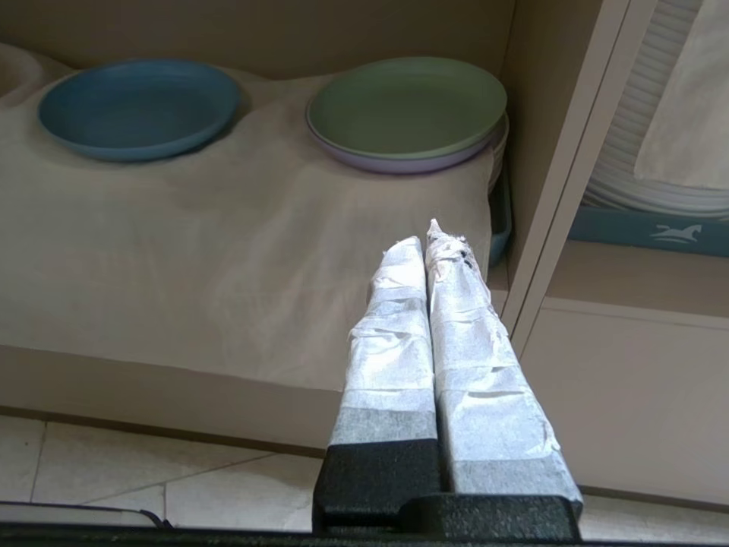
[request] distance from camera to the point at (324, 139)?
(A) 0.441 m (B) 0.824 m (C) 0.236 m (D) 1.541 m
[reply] A
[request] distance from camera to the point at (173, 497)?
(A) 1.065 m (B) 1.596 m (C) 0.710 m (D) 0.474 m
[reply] C
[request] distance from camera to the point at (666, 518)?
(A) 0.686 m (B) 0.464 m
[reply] A
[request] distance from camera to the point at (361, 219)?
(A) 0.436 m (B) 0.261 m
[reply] A
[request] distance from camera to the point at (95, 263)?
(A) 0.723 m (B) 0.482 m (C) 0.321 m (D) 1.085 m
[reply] B
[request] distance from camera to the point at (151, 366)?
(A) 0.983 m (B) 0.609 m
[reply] B
